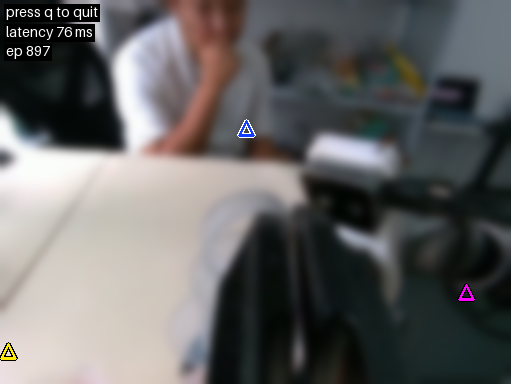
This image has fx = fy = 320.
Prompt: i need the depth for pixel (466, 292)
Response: 28.7 centimetres.

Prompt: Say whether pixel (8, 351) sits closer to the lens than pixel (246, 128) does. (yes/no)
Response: Yes.

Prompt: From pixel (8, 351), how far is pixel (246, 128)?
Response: 81.6 centimetres.

